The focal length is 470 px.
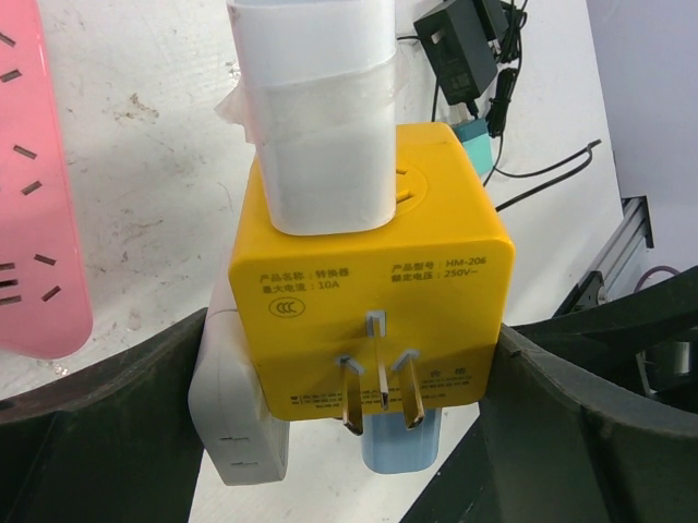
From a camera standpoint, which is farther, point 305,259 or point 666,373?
point 666,373

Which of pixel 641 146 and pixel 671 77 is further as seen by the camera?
pixel 641 146

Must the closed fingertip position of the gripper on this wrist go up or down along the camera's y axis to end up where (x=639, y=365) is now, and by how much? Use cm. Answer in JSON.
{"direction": "down", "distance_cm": 3.1}

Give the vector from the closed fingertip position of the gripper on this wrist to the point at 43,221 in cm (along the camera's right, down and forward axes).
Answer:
(-12.0, -3.4, 3.9)

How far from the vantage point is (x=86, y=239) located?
22.7cm

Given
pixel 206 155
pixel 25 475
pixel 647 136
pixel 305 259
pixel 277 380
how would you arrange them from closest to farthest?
1. pixel 25 475
2. pixel 305 259
3. pixel 277 380
4. pixel 206 155
5. pixel 647 136

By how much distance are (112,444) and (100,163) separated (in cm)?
18.1

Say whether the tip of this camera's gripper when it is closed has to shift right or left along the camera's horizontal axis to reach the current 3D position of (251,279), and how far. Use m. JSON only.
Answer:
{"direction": "left", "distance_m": 0.019}

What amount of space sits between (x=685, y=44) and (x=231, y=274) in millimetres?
733

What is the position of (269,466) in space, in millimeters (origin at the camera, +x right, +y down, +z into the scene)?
(-20, 53, 121)

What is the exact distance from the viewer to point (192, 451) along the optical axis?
121 millimetres

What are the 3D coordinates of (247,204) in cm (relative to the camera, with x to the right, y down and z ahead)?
(-2.2, -1.2, 10.4)

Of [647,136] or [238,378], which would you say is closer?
[238,378]

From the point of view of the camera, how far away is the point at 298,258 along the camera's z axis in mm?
90

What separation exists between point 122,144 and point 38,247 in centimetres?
7.2

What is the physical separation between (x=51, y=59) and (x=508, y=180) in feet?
1.279

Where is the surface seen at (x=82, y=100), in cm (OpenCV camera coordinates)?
(-12.4, -7.5, 22.3)

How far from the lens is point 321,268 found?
0.302ft

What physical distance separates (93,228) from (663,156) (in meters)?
0.751

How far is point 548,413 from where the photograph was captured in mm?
87

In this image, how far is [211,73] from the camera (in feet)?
0.867

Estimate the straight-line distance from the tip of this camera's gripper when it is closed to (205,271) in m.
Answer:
0.142

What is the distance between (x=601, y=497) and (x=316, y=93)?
74mm

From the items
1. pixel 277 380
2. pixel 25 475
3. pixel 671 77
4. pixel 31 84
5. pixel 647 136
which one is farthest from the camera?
pixel 647 136

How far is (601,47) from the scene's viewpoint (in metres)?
0.657

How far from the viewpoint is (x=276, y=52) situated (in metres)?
0.071

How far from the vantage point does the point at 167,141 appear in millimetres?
250
